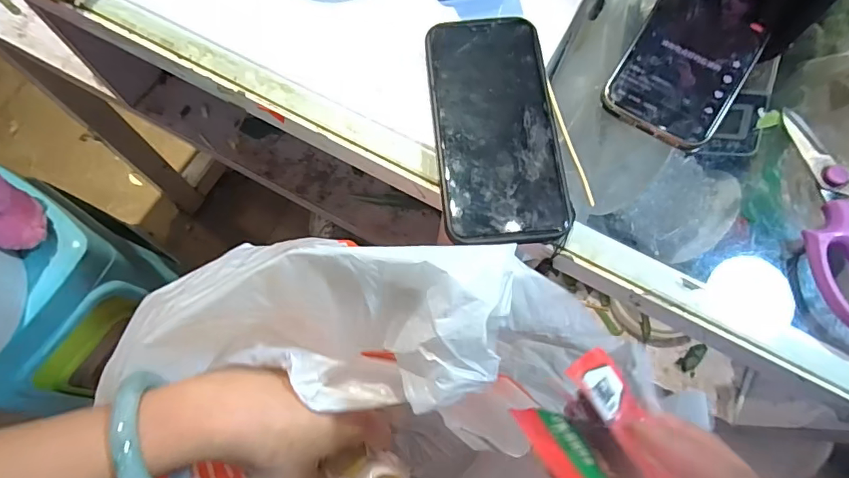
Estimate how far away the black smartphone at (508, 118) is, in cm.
31.4
